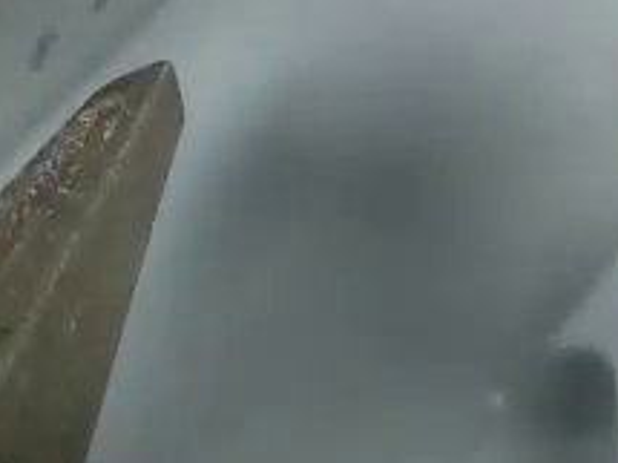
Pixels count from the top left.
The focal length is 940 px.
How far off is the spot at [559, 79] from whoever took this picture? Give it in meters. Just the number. 0.221
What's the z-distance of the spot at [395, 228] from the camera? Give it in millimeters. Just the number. 222
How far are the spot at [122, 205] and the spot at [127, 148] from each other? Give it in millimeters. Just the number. 7
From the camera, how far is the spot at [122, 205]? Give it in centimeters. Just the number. 10.8
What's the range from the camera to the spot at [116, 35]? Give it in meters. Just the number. 0.287
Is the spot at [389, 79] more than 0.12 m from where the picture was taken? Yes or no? yes
